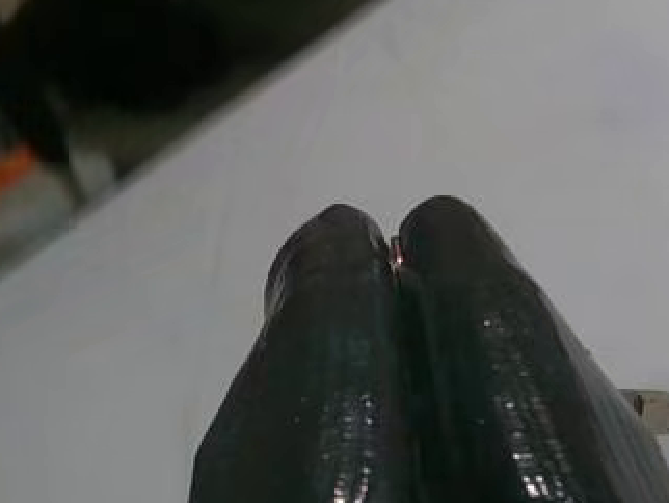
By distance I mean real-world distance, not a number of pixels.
the spot at pixel [188, 233] / the spot at pixel [237, 260] distance	2.0in.
the spot at pixel [636, 427] camera distance	2.7in.
more distant: the spot at pixel [235, 256] or the spot at pixel [659, 304]	The spot at pixel [235, 256].
estimated depth of the spot at pixel [237, 260]	14.1in.
distance between the spot at pixel [416, 252] and the spot at pixel [235, 256]	11.1in.
depth to the spot at pixel [416, 252]	3.3in.
the spot at pixel [456, 254] camera depth	3.1in.
